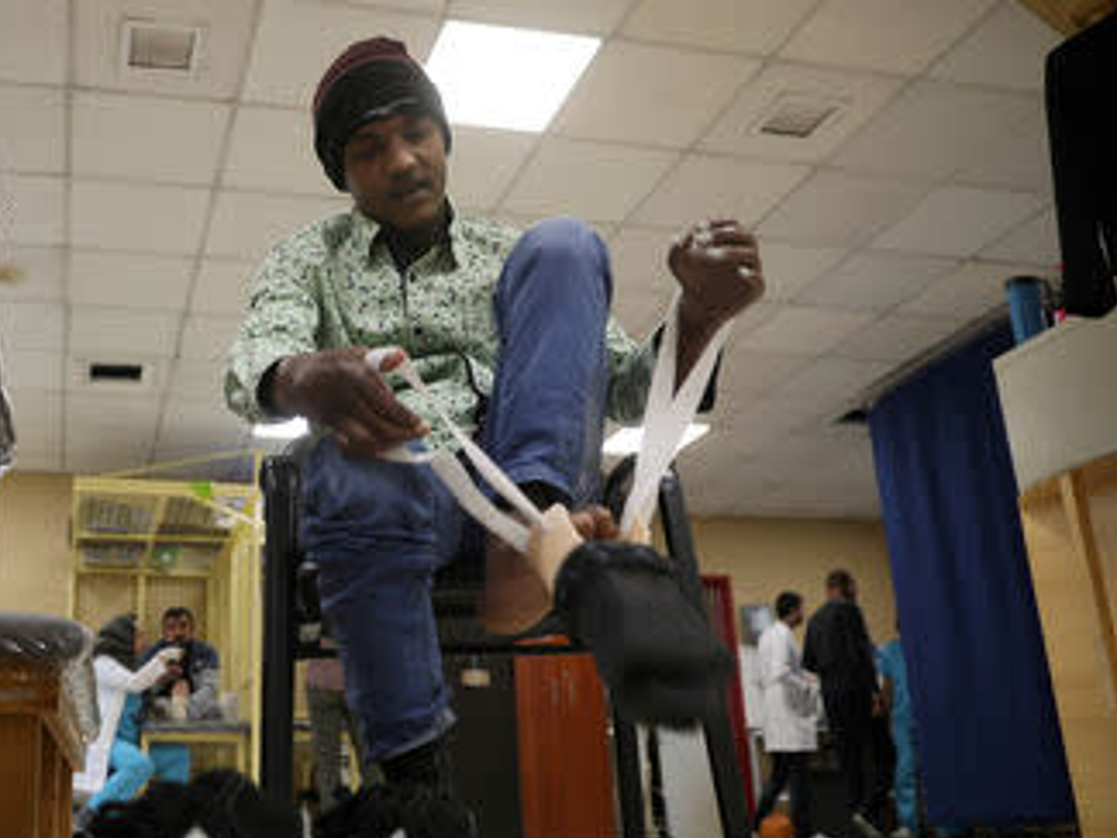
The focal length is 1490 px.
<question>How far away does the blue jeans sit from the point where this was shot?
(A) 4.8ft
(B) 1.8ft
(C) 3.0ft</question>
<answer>(A) 4.8ft</answer>
